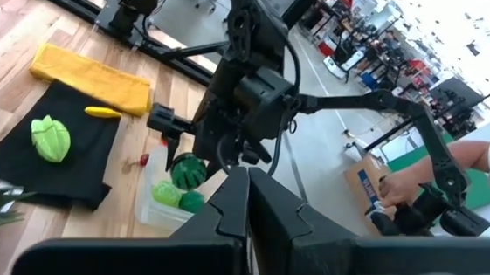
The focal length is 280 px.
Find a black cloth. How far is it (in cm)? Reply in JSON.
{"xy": [65, 182], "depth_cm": 42.3}
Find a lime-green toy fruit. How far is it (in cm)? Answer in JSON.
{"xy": [51, 134], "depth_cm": 42.9}
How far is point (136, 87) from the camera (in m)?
0.664
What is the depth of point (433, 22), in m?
4.146
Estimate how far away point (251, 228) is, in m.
0.090
